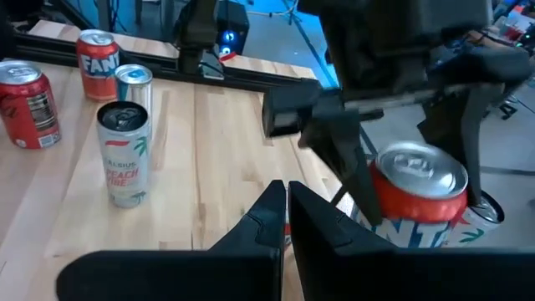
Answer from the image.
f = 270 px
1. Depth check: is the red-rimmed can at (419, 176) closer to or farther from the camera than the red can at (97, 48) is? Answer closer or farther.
closer
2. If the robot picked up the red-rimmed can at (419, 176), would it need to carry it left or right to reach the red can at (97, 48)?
left
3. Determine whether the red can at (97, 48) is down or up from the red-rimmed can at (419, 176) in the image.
up
